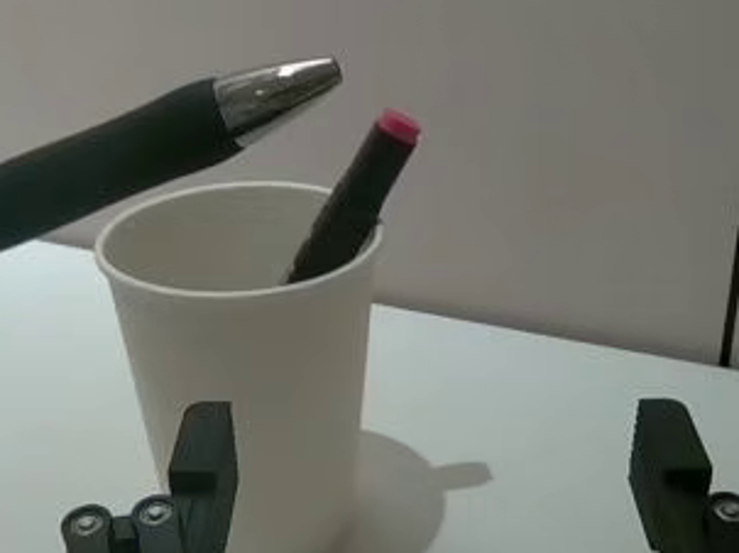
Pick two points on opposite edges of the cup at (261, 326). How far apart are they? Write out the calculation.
Actual size ≈ 12.8 cm
Opposite edges: (220, 184), (327, 548)
Size in the image = sqrt((327 - 220)^2 + (548 - 184)^2) = 379 px
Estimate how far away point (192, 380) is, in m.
0.272
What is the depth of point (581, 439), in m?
0.386
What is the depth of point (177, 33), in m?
0.489
